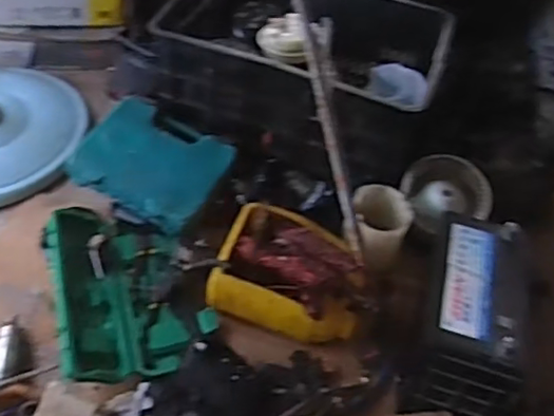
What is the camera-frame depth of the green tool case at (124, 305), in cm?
96.5
